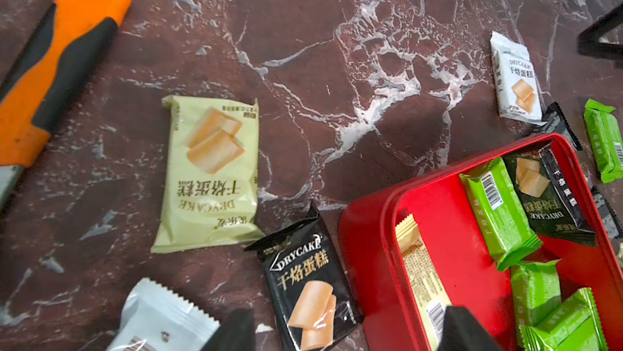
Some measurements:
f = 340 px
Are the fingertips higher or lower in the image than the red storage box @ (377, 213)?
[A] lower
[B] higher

[A]

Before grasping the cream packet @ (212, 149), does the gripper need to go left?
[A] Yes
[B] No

[A]

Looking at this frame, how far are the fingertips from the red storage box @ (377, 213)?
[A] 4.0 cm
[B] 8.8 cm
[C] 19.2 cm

[B]

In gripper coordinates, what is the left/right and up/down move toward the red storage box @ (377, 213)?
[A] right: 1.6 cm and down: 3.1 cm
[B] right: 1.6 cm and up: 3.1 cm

[A]

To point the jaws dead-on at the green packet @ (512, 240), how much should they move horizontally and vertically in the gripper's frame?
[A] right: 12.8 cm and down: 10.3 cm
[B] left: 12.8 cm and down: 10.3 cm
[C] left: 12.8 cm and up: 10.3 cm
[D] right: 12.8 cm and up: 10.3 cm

[A]

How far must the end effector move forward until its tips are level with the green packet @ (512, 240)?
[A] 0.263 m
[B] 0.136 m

[B]

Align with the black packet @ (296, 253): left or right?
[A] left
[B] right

[A]

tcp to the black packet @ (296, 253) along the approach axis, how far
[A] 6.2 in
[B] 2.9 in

[B]

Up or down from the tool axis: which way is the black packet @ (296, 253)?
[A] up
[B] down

[B]

